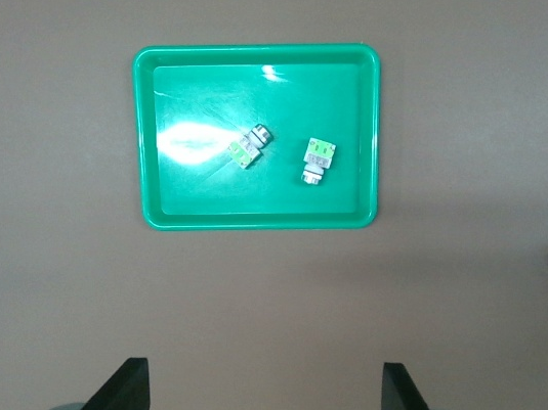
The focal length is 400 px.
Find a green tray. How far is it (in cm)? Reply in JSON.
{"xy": [202, 95], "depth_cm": 56.6}
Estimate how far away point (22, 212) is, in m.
0.591
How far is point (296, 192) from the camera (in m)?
0.590
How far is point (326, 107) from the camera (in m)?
0.570
